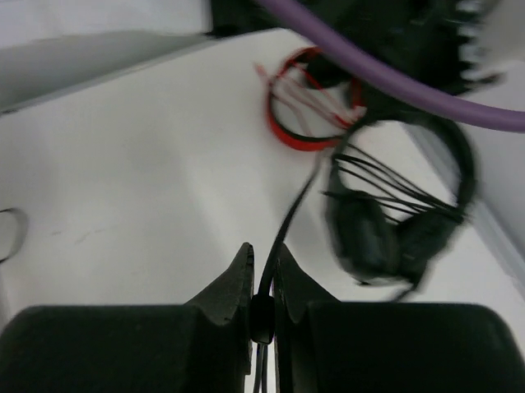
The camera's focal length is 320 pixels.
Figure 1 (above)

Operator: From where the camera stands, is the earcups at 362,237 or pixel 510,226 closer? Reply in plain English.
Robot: I'd say the earcups at 362,237.
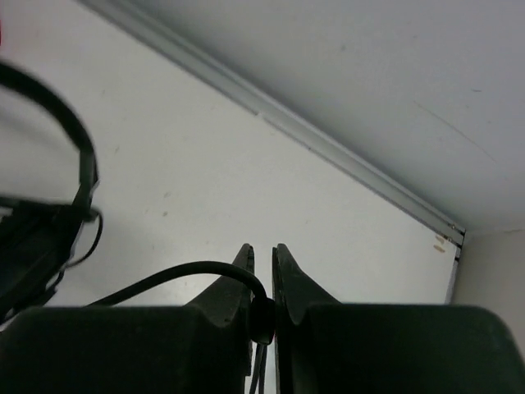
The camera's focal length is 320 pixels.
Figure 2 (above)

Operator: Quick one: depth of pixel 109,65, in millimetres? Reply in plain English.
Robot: It's about 446 mm away.
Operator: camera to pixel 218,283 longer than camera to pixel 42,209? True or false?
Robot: False
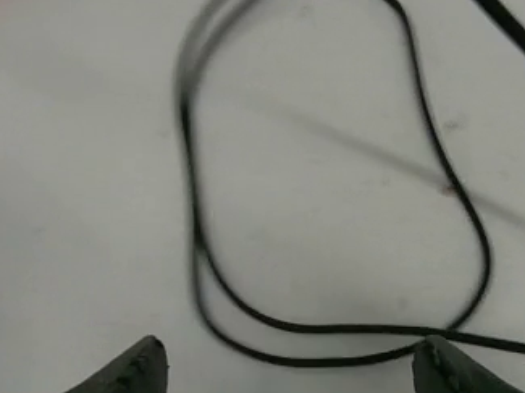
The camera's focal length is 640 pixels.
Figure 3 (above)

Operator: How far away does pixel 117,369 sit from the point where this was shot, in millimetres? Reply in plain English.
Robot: It's roughly 119 mm from the lens.
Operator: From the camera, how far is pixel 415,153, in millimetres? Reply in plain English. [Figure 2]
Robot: The camera is 568 mm from pixel 415,153.
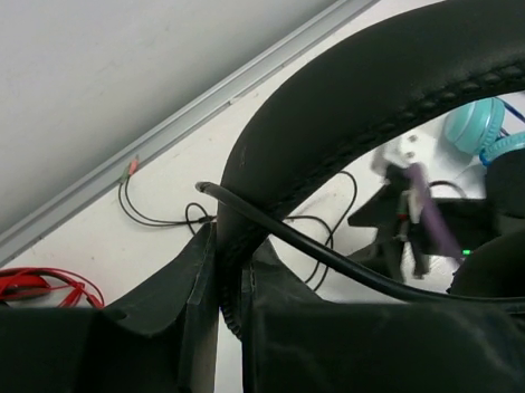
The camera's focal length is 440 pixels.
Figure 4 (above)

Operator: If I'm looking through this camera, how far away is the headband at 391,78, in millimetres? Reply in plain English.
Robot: Close to 81 mm.
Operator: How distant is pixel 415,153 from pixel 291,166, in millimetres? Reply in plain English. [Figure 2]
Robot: Best guess: 226 mm.
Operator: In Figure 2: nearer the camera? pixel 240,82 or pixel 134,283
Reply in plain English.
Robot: I'd say pixel 134,283.
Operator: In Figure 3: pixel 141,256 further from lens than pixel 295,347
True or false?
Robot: True
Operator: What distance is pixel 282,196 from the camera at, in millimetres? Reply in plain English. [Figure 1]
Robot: Pixel 282,196 sits about 530 mm away.
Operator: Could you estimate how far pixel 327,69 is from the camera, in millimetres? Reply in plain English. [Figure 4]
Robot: I'd estimate 90 mm.
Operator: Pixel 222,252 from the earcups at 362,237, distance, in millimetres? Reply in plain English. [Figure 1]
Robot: Roughly 253 mm in a straight line.
